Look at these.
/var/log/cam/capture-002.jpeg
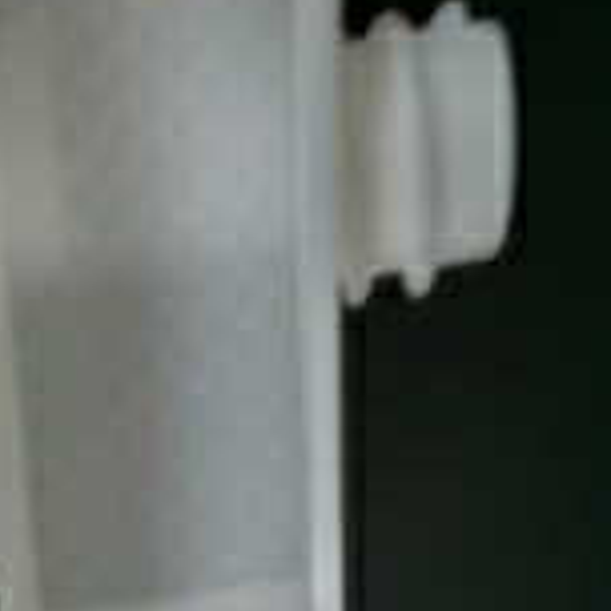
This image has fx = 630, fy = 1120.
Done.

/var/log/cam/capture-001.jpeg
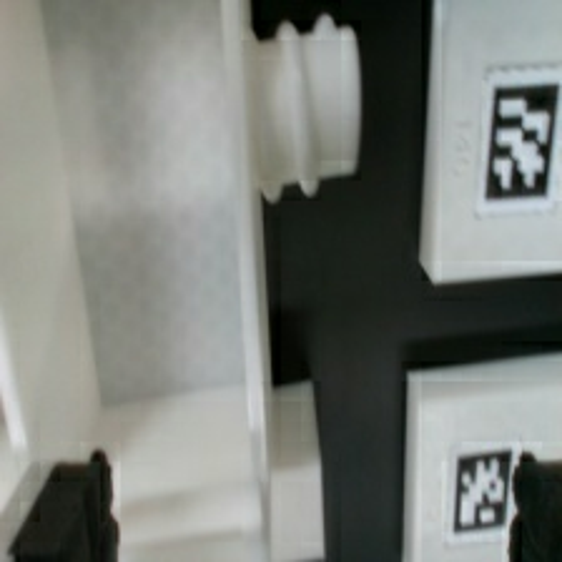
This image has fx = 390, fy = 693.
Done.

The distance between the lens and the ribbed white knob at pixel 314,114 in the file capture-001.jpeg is 8.9 cm.
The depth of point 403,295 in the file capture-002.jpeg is 13.4 cm.
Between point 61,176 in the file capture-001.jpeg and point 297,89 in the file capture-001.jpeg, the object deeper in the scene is point 61,176 in the file capture-001.jpeg.
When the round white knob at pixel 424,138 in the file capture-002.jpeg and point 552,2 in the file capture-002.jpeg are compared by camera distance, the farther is point 552,2 in the file capture-002.jpeg.
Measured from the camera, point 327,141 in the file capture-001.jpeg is 9.0 cm away.
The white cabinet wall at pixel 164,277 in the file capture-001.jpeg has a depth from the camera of 13.5 cm.
